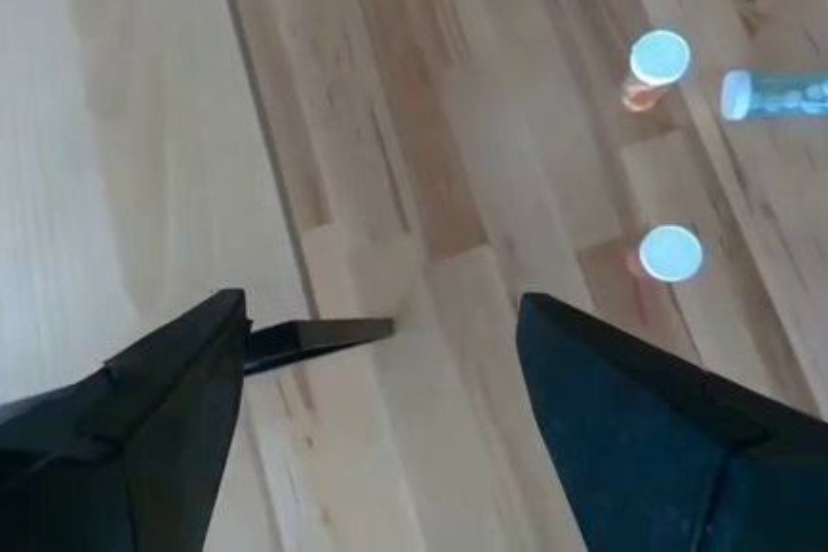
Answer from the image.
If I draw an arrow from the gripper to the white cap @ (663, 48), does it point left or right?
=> right
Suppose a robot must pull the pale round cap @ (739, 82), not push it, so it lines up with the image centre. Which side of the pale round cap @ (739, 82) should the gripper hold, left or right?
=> left
